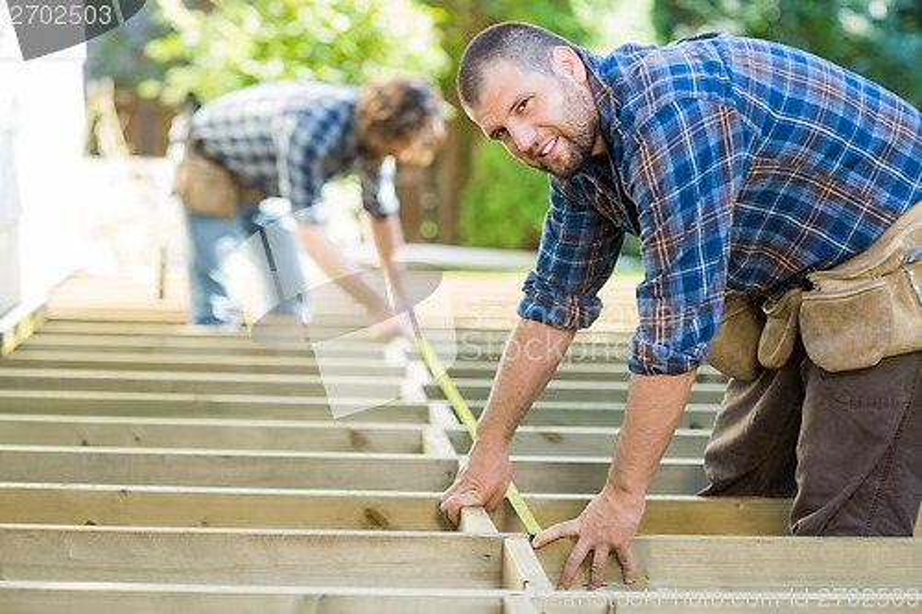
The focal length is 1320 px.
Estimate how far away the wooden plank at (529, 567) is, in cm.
231.6
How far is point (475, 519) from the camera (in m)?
2.66
